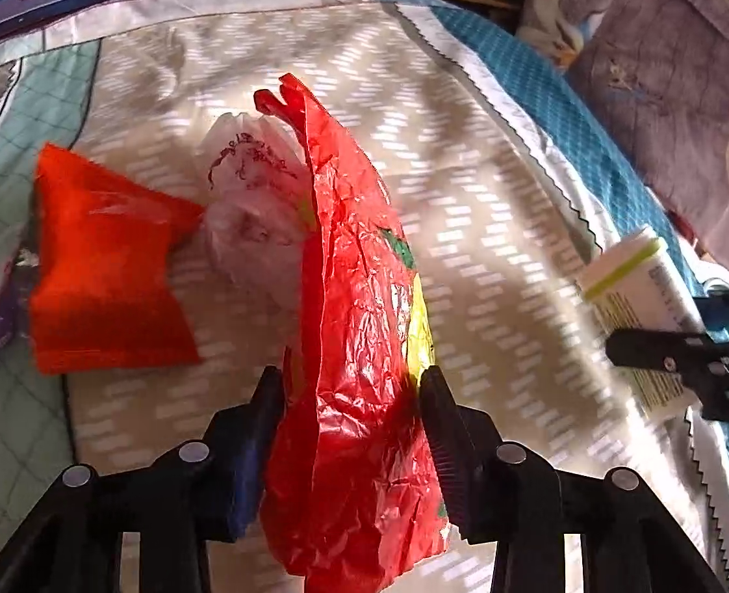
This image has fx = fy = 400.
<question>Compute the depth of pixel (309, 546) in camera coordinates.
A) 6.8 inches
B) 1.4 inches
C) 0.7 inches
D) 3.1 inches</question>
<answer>D) 3.1 inches</answer>
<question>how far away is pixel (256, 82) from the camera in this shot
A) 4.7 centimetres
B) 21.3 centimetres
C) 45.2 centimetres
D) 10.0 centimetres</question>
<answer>B) 21.3 centimetres</answer>
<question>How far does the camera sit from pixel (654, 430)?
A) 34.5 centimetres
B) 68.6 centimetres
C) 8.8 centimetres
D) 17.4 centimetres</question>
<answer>D) 17.4 centimetres</answer>
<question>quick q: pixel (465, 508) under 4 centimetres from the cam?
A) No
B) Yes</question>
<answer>A) No</answer>
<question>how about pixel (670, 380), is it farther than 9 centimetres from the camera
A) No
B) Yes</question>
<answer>B) Yes</answer>
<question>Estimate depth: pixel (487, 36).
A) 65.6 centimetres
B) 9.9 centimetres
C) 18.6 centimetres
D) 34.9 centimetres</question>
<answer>D) 34.9 centimetres</answer>
